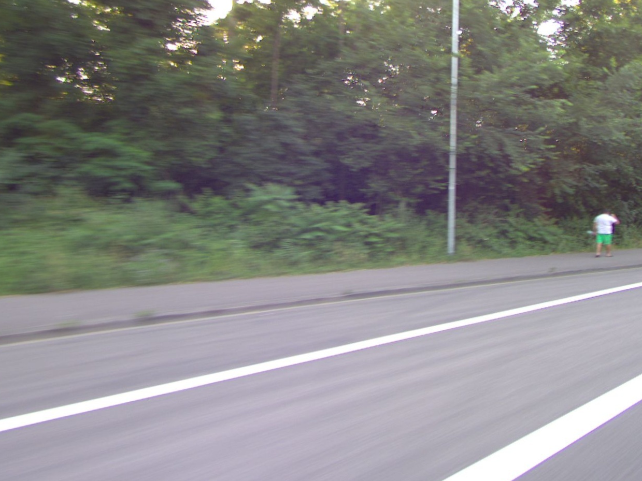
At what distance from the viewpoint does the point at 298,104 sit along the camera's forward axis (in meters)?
16.3

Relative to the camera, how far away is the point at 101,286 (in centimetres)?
967

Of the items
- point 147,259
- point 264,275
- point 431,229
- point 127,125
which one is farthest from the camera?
point 431,229

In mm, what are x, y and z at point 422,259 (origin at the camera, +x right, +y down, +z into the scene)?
(3080, 535, 15625)

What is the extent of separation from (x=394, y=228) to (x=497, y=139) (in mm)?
4953

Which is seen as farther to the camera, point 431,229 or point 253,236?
point 431,229

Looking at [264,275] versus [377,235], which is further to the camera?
[377,235]

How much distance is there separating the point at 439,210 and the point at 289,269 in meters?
9.15

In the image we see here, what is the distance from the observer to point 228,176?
1541 centimetres

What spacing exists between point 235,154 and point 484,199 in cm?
1012

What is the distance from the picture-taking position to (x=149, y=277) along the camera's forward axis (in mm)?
10143

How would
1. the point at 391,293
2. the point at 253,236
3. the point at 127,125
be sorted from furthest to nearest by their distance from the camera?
the point at 127,125 > the point at 253,236 > the point at 391,293

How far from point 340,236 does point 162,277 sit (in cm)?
542

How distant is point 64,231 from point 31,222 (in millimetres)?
1687

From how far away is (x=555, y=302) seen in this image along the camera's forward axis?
9179mm

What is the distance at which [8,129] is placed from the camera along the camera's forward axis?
15226 mm

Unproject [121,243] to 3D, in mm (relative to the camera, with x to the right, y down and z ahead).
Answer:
(-4114, 54, 10621)

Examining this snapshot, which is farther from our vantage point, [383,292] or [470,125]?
[470,125]

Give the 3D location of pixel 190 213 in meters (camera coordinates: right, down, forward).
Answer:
(-3.84, -0.78, 15.07)

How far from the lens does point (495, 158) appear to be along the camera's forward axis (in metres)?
19.0

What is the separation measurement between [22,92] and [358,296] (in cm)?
1229

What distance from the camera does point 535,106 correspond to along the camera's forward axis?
58.8 ft

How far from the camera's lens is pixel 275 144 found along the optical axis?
602 inches
